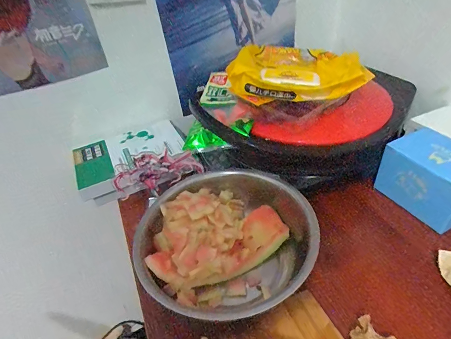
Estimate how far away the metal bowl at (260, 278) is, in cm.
41.2
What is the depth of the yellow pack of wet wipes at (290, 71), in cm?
48.6
